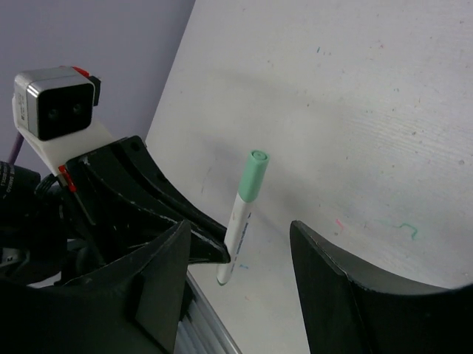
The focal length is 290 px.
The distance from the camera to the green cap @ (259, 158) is 6.1 in.
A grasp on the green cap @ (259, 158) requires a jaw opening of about 0.4 in.
